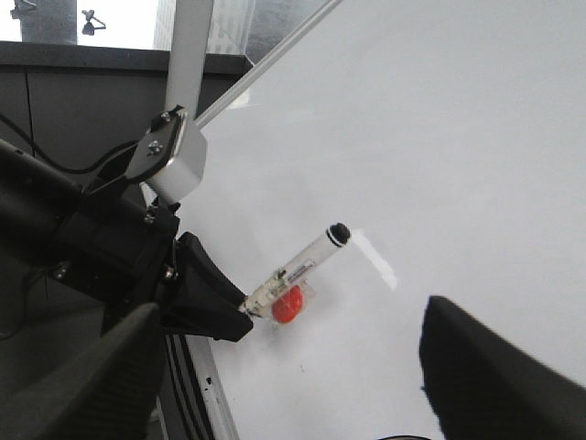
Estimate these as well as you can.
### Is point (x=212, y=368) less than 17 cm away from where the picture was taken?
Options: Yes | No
No

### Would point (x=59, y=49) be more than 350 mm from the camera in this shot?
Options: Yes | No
Yes

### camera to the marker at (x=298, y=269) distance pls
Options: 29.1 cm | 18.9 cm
29.1 cm

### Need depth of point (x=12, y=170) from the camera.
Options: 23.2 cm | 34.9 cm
23.2 cm

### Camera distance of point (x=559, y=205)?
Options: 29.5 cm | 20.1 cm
29.5 cm

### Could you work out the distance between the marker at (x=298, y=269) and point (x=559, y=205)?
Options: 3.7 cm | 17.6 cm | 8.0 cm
17.6 cm

